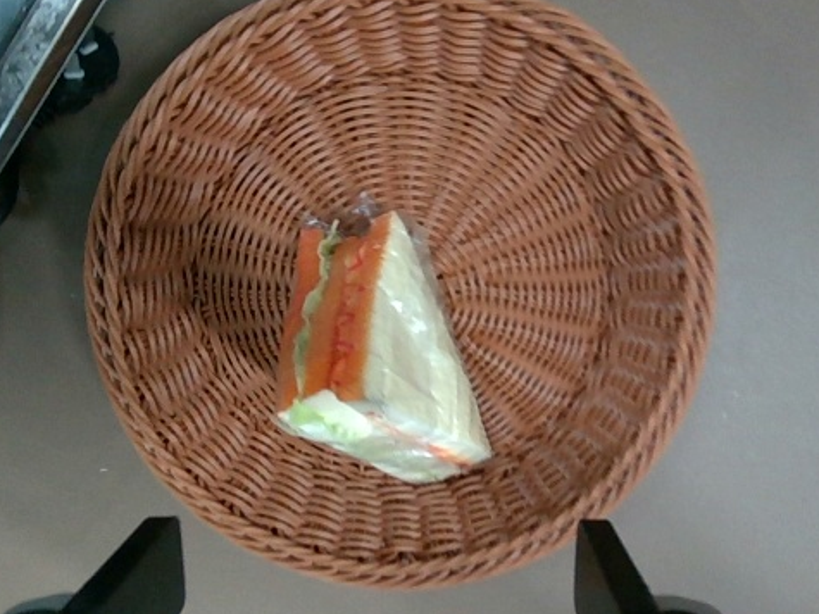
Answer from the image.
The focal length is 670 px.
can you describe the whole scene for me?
a round reddish-brown wicker basket sits on a plain grey surface, with a wedge-shaped sandwich in clear wrap lying inside it. two dark gripper fingers poke in at the bottom corners. part of a metallic-looking edge and something black show in the top left.

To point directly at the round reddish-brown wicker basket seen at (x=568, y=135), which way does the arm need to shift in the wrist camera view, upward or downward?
up

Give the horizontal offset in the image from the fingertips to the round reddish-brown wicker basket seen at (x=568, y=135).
right 80 millimetres

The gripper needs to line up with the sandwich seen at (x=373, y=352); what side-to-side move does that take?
left 10 millimetres

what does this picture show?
it's a view from above of a plastic-wrapped triangular sandwich in a round woven basket, with a gripper's dark fingers at the bottom edge.

